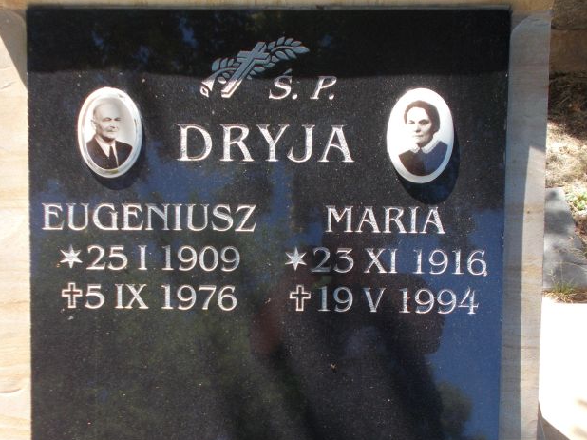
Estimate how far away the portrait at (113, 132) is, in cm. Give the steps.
Edge pixels: (109, 86), (109, 178)
Physical size ≈ 11.6 cm
Size in the image = 178 − 86 = 92 px
Focal length ≈ 730 px
Distance from the camera = focal length × physical size / size in the image = 730 × 11.6 / 92 = 92.0 cm
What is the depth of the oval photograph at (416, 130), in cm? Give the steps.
Edge pixels: (420, 87), (420, 184)
Physical size ≈ 12.1 cm
Size in the image = 184 − 87 = 97 px
Distance from the camera = focal length × physical size / size in the image = 730 × 12.1 / 97 = 91.1 cm
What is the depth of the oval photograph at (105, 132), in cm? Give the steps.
Edge pixels: (108, 86), (108, 178)
Physical size ≈ 11.7 cm
Size in the image = 178 − 86 = 92 px
Distance from the camera = focal length × physical size / size in the image = 730 × 11.7 / 92 = 92.8 cm
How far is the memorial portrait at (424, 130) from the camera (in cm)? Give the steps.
Edge pixels: (419, 87), (419, 184)
Physical size ≈ 12.1 cm
Size in the image = 184 − 87 = 97 px
Distance from the camera = focal length × physical size / size in the image = 730 × 12.1 / 97 = 91.1 cm
